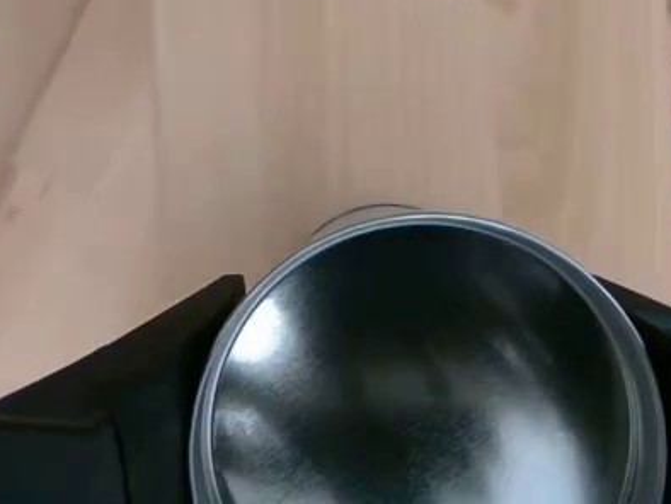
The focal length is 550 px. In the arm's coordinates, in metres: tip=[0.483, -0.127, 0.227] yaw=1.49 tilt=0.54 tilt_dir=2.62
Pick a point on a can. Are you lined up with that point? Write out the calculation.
Can: at (426, 361)
Where the gripper would land: (412, 295)
Offset right in the picture ≈ -0.004 m
Offset up in the picture ≈ -0.009 m
Picture right, in the arm's axes = (cos(yaw), sin(yaw)) = (cos(1.49), sin(1.49)) = (0.081, 0.997)
Picture up, in the arm's axes = (-sin(yaw), cos(yaw)) = (-0.997, 0.081)
Move = offset right × picture right + offset up × picture up = -0.004 × (0.081, 0.997) + (-0.009) × (-0.997, 0.081) = (0.009, -0.005) m
Goal = tip + move = (0.483, -0.127) + (0.009, -0.005) = (0.492, -0.132) m
Length of the move = √(0.009² + (-0.005)²) = 0.010 m
Lined up (within 0.02 m)? 0.010 < 0.02, so yes
